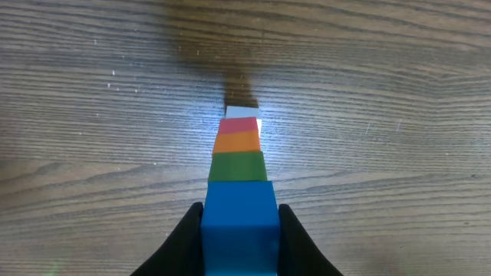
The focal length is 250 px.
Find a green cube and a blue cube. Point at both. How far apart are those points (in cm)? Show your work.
Green cube: at (235, 165), depth ≈ 11.2 cm
Blue cube: at (241, 218), depth ≈ 8.1 cm
Offset across the image ≈ 1.4 cm
Depth offset = 11.2 − 8.1 = 3.1 cm
Distance = √(offset across the image² + depth offset²) = √(1.4² + 3.1²) = 3.4 cm
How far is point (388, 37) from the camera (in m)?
0.182
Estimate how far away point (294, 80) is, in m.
0.193
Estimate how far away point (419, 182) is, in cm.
23.7
